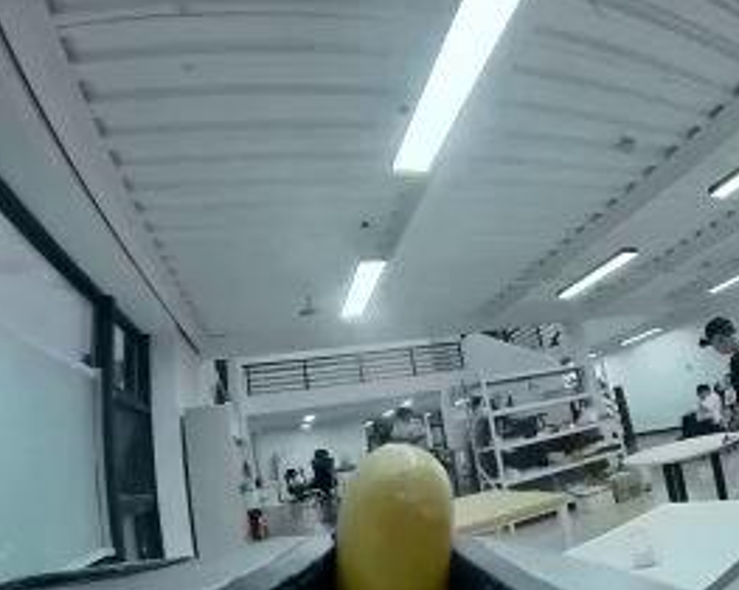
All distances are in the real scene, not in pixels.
**Question:** How far do you reckon the point at (507, 467) is from the point at (408, 355)?
**Answer:** approximately 1.82 m

**Question:** Which object has the greater depth, the point at (628, 125) or the point at (552, 186)?
**Answer:** the point at (552, 186)

**Question:** checking depth order, the point at (507, 467) or the point at (408, 355) nearer the camera?
**Answer:** the point at (507, 467)

**Question:** Distance from camera: which is greater, the point at (613, 119) or the point at (268, 231)?
**Answer:** the point at (268, 231)

**Question:** Let me know the depth of the point at (184, 248).
**Answer:** approximately 2.85 m

**Question:** What is the true 3D distance from the point at (613, 119) to the point at (268, 231)?
**Answer:** approximately 2.27 m

